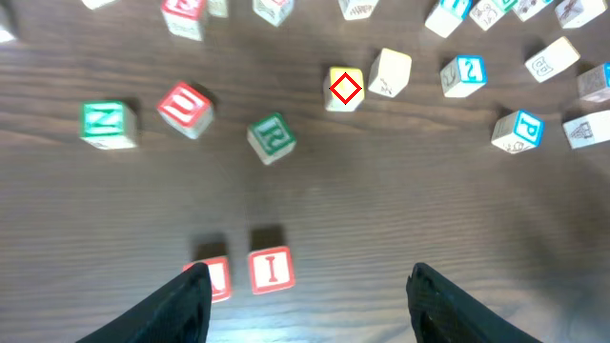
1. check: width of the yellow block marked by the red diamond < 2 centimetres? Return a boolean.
false
